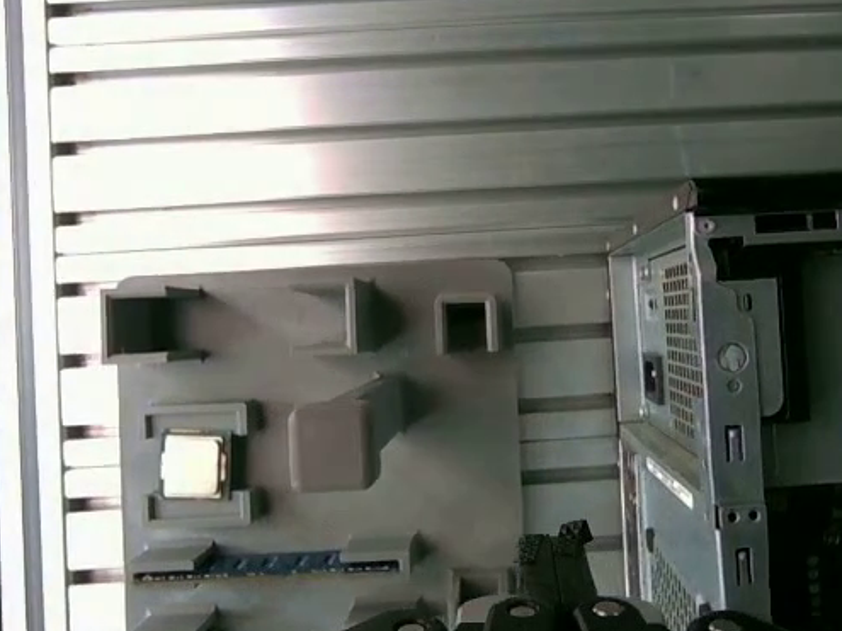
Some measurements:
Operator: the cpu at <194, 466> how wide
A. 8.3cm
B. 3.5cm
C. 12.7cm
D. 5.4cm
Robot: B
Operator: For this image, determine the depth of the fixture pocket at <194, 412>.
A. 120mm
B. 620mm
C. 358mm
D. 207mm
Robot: C
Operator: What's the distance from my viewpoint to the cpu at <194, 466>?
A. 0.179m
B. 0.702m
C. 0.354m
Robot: C
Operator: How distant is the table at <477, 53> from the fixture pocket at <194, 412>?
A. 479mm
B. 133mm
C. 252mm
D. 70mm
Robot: C
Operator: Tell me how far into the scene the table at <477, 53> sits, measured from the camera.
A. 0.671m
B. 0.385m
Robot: B
